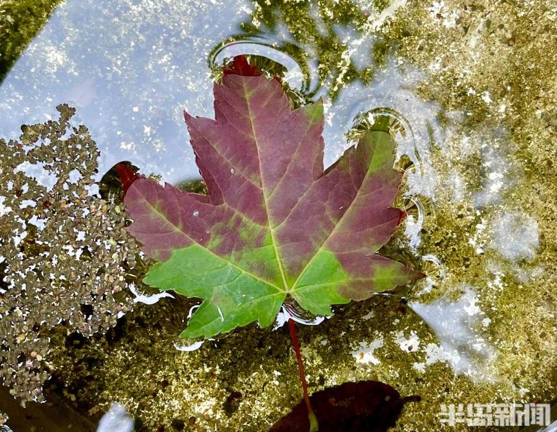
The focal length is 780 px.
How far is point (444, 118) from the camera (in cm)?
28.7
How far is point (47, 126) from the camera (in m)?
0.288
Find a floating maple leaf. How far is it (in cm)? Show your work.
Position in the image: (270, 213)
Opposite edges: (129, 230), (394, 196)
Size in pixels = √((394 − 129)² + (230 − 196)²) = 267 px
Real size ≈ 8.2 cm
Distance from the camera = focal length × real size ÷ size in pixels = 780 × 8.2 ÷ 267 = 24.0 cm
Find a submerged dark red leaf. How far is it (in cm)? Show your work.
Position in the image: (348, 409)
Opposite edges: (270, 429), (418, 398)
Size in pixels = √((418 − 270)² + (429 − 398)²) = 151 px
Real size ≈ 5.5 cm
Distance from the camera = focal length × real size ÷ size in pixels = 780 × 5.5 ÷ 151 = 28.4 cm
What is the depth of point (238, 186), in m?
0.235
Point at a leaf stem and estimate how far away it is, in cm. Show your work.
Position in the image: (303, 378)
Opposite edges: (289, 318), (314, 431)
Size in pixels = √((314 − 289)² + (431 − 318)²) = 116 px
Real size ≈ 4.1 cm
Distance from the camera = focal length × real size ÷ size in pixels = 780 × 4.1 ÷ 116 = 27.6 cm
